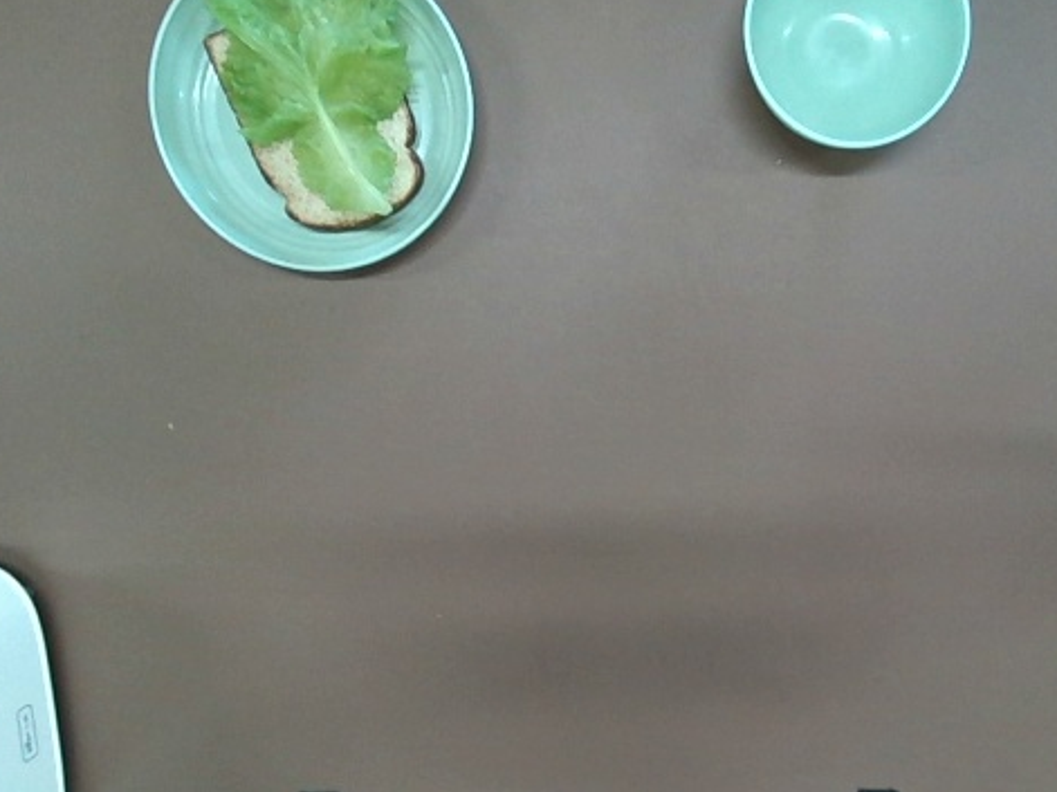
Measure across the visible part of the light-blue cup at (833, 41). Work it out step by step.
True size: about 13.2 cm
Endpoints: (746, 41), (968, 41)
Size in pixels = 968 - 746 = 222 px
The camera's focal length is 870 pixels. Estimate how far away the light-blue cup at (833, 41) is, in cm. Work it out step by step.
Distance = focal length * true size / size in pixels = 870 * 13.2 / 222 = 51.7 cm
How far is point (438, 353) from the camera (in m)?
0.59
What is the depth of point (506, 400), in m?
0.59
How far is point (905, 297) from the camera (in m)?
0.58
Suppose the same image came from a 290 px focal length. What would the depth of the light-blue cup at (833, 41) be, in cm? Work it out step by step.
Distance = focal length * true size / size in pixels = 290 * 13.2 / 222 = 17.2 cm
